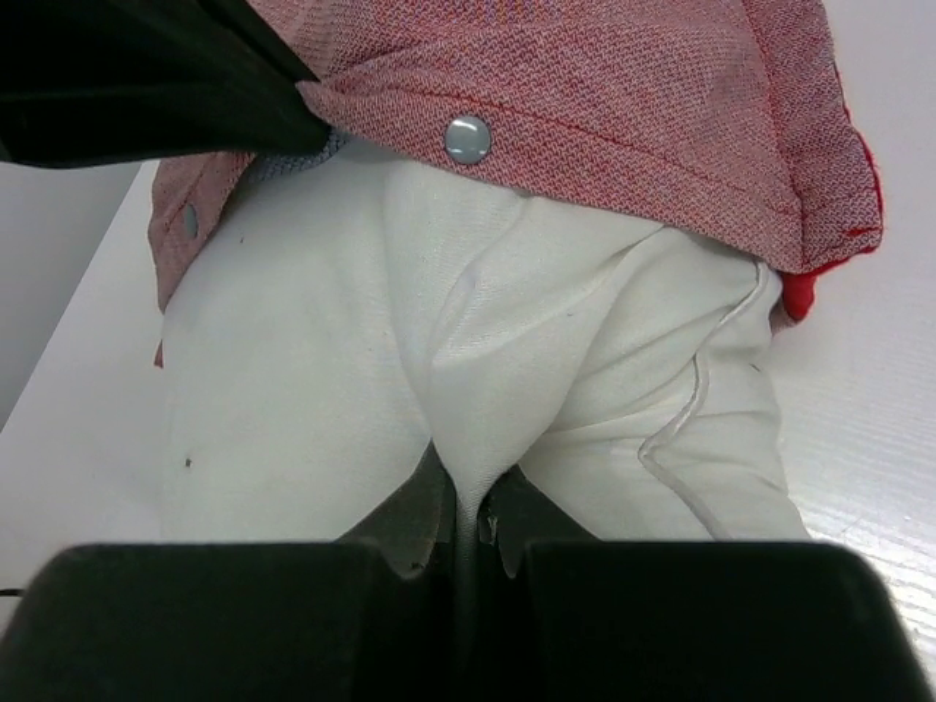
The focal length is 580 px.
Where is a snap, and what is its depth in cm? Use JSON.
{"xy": [465, 139], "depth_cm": 13.9}
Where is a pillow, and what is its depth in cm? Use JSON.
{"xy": [367, 337], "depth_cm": 15.2}
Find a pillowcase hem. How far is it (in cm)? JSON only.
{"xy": [614, 119], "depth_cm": 14.4}
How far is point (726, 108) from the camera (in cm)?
16.4
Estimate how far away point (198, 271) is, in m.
0.198
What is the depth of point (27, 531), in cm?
49.0
